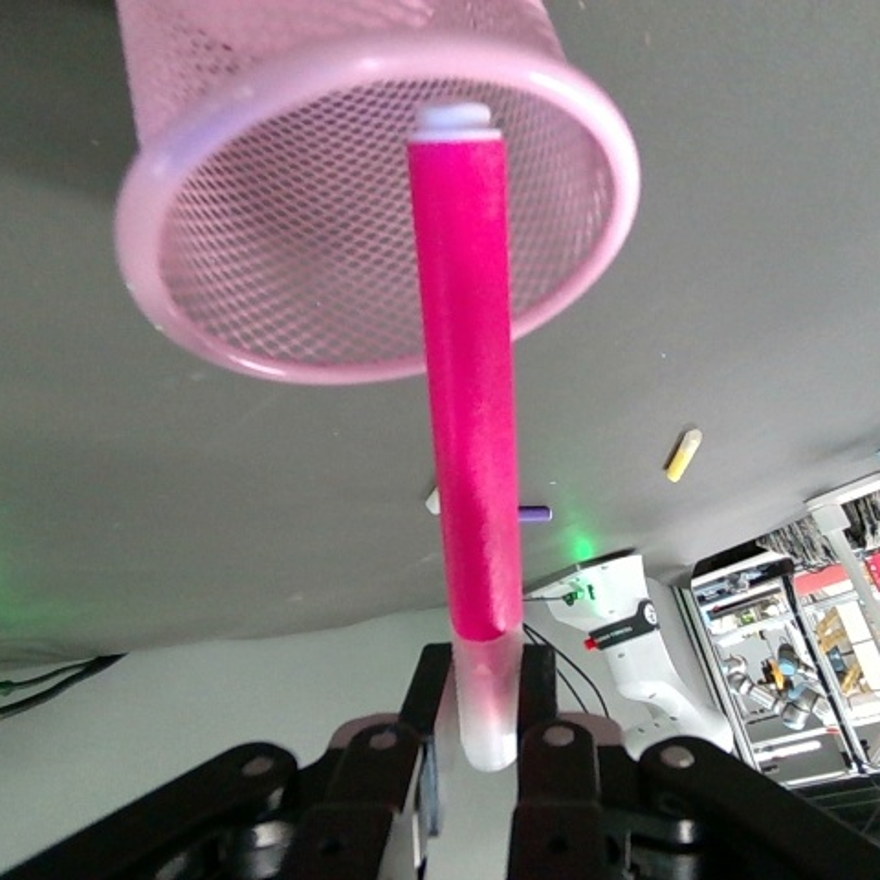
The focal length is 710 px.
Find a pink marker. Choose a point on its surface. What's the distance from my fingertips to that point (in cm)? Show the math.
Where the fingertips would meet: at (490, 716), depth ≈ 16.4 cm
Pink marker: at (453, 147), depth ≈ 10.2 cm
Ahead = object depth - fingertip depth = 10.2 - 16.4 = -6.2 cm
Right of the fingertips ≈ -0.1 cm
Down from the fingertips ≈ -10.6 cm
Distance = √(ahead² + right² + down²) = √((-6.2)² + (-0.1)² + (-10.6)²) = 12.3 cm
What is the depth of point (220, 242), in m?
0.139
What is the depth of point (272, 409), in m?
0.369
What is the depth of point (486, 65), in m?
0.094
